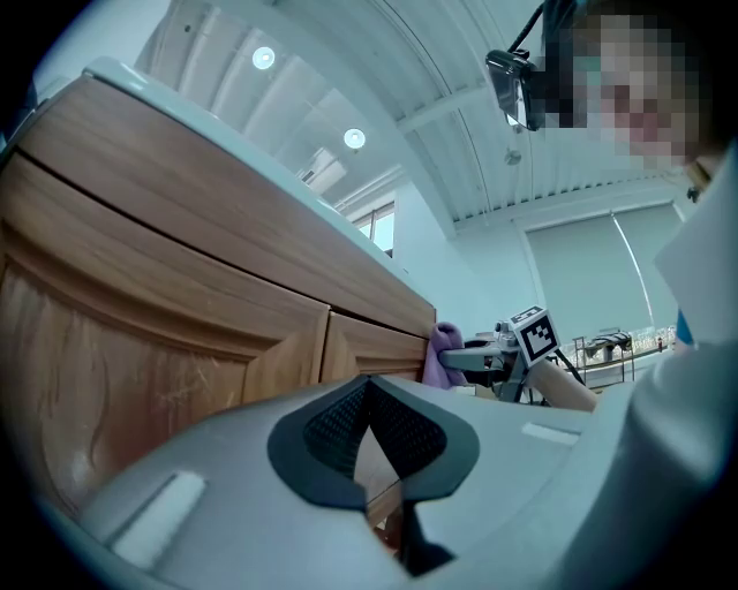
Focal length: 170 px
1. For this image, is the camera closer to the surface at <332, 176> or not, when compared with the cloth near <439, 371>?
no
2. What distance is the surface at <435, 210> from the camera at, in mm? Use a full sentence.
The camera is separated from the surface at <435, 210> by 2390 mm.
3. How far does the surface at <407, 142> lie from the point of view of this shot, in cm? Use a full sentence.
Relative to the camera, the surface at <407, 142> sits at a depth of 153 cm.
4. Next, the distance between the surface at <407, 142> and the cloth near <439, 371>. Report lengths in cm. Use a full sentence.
Between the surface at <407, 142> and the cloth near <439, 371>, the distance is 218 cm.
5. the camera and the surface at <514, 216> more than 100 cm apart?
yes
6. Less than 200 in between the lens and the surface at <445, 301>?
yes
